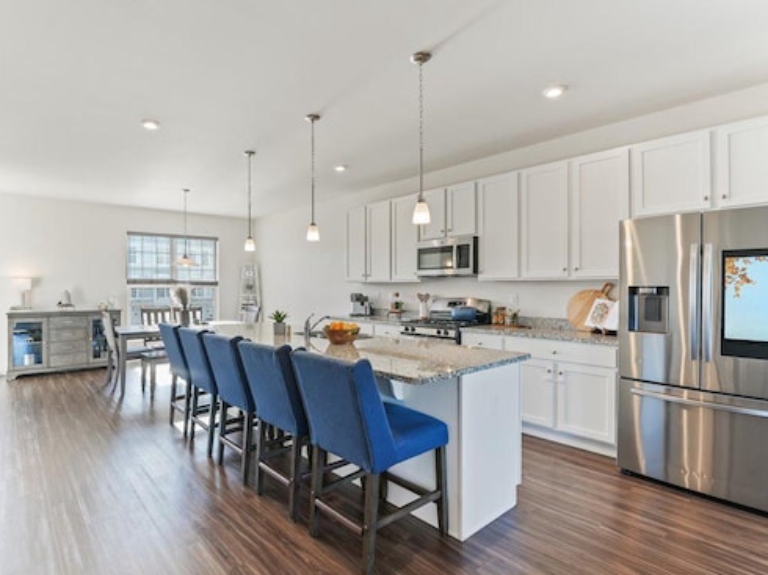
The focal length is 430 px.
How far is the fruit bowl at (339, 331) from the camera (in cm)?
295.9
